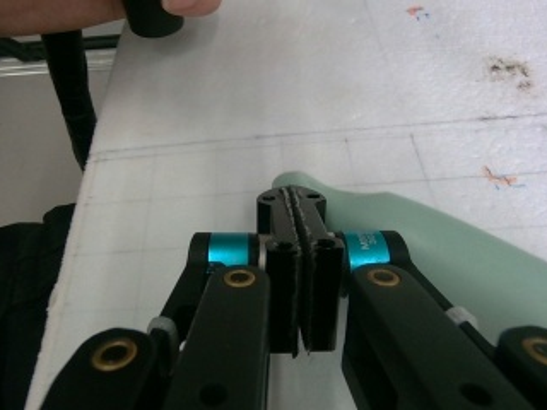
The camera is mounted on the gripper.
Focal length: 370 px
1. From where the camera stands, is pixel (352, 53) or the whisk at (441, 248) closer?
Of pixel (352, 53) and the whisk at (441, 248), the shallower in depth is the whisk at (441, 248).
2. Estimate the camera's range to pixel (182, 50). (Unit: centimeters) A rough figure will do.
The depth of pixel (182, 50) is 17 centimeters.
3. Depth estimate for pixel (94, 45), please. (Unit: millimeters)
Looking through the camera, pixel (94, 45) is about 1182 millimeters away.
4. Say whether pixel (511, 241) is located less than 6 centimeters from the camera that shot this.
no
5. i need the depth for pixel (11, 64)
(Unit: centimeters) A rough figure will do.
The z-distance from the camera to pixel (11, 64) is 118 centimeters.
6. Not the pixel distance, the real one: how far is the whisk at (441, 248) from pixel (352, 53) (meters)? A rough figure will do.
The actual distance between the whisk at (441, 248) and pixel (352, 53) is close to 0.10 meters.
